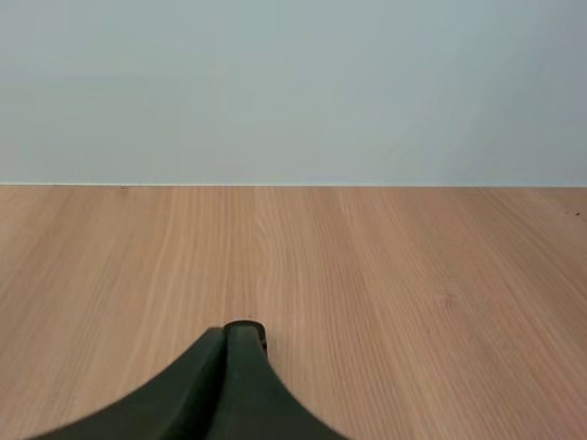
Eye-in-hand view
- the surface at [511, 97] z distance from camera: 16.0 inches
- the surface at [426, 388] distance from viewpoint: 9.9 inches
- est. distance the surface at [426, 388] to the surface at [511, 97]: 11.6 inches
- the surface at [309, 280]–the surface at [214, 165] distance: 6.5 inches
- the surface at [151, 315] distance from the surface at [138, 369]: 1.7 inches
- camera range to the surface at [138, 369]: 9.7 inches
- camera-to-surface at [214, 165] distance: 16.4 inches
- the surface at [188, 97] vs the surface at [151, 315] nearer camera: the surface at [151, 315]
